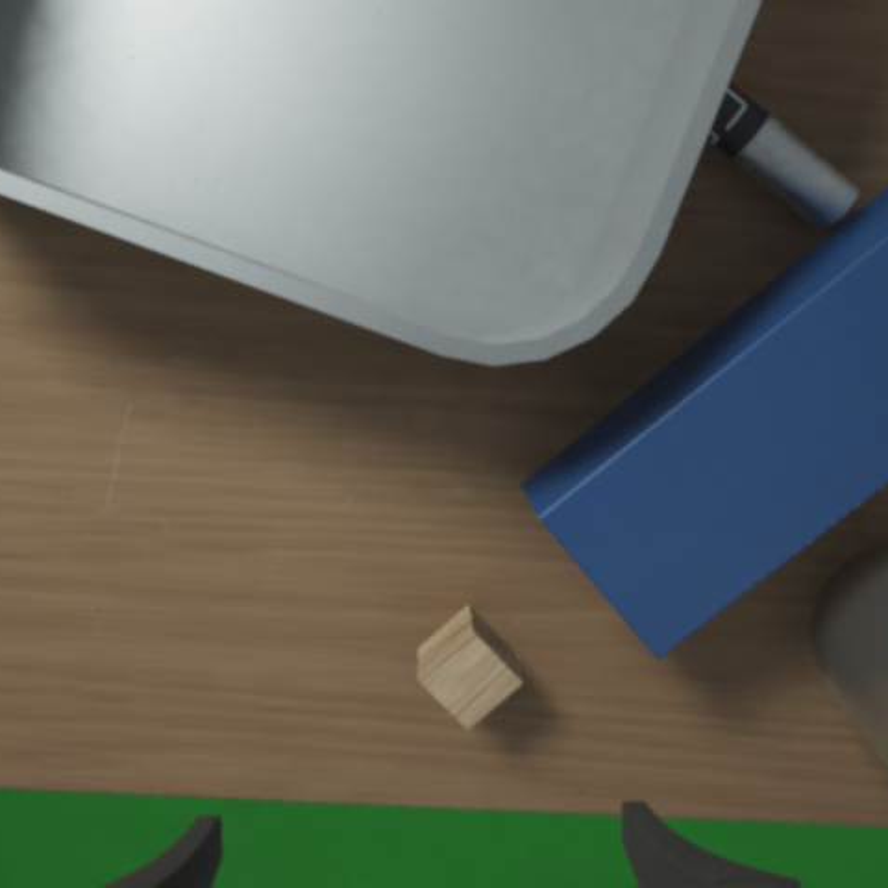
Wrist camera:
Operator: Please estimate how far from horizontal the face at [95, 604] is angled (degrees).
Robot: around 0 deg
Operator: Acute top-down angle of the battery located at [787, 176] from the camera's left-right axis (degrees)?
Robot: around 37 deg
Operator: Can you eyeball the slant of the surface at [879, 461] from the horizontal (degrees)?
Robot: around 0 deg
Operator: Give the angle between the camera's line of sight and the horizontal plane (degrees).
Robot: around 81 deg
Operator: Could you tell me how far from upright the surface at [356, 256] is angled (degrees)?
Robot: around 90 deg
